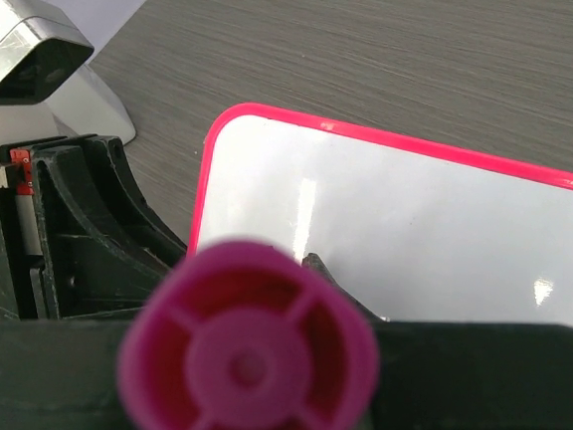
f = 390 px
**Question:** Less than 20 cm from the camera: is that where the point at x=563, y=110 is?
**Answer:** Nope.

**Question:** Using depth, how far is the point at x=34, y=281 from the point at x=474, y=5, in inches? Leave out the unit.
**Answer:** 18.1

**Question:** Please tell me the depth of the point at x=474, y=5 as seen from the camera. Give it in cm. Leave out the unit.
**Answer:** 40.3

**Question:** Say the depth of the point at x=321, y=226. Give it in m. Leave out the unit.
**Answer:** 0.177

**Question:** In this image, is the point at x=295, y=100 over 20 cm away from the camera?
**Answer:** Yep.

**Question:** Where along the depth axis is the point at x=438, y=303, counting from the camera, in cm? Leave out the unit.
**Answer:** 15.6

